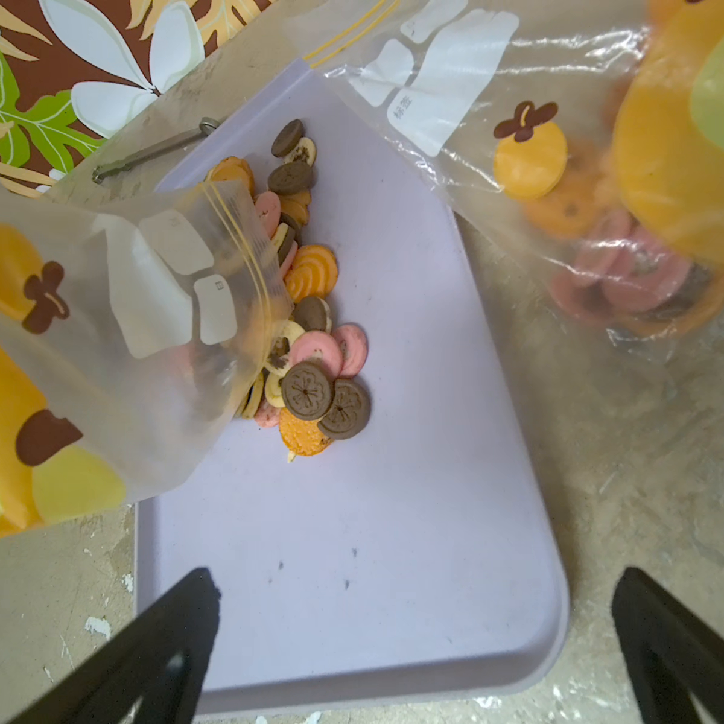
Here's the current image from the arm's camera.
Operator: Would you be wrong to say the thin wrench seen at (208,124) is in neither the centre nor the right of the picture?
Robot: no
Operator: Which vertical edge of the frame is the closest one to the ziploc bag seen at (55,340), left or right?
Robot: left
